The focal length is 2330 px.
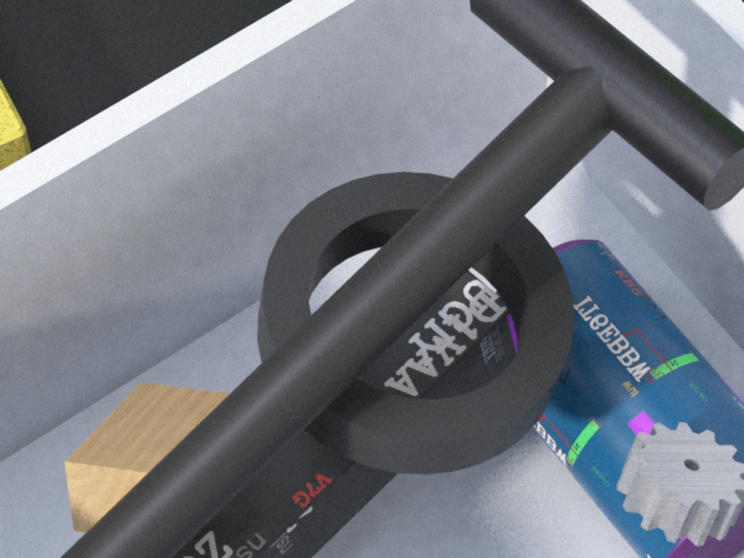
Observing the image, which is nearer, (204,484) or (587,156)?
(204,484)

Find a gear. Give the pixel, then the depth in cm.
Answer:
(683, 483), 79.0 cm

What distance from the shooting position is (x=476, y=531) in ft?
2.90

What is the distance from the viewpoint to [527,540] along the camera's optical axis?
0.88m

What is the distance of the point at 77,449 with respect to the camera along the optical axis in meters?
0.78

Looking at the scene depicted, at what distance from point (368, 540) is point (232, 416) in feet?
0.52

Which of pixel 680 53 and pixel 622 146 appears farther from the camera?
pixel 622 146

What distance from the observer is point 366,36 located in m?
0.82

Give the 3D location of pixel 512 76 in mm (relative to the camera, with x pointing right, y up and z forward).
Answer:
(55, 80, 919)

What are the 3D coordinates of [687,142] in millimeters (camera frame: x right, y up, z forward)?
(100, 43, 737)

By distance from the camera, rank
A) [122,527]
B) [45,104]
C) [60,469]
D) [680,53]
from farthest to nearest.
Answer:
[45,104]
[60,469]
[680,53]
[122,527]

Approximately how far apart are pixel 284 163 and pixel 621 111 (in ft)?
0.51

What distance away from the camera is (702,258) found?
90.6cm

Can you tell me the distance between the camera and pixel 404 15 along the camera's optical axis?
32.54 inches

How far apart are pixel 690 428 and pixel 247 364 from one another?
0.18m

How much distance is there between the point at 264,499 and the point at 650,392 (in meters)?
0.14

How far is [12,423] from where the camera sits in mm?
878

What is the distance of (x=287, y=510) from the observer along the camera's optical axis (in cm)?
80.7
